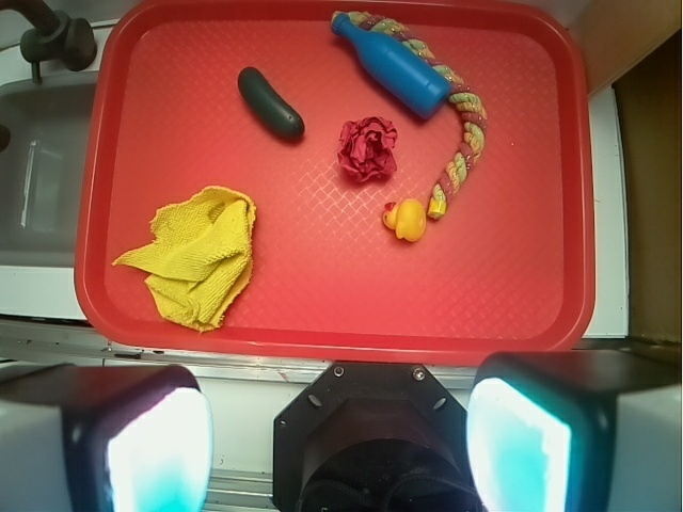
crumpled yellow cloth position in the image: (197, 256)
blue bottle (x, y): (395, 63)
yellow duck (x, y): (406, 220)
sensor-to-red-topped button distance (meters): No red-topped button in view.
red tray visible: Yes.
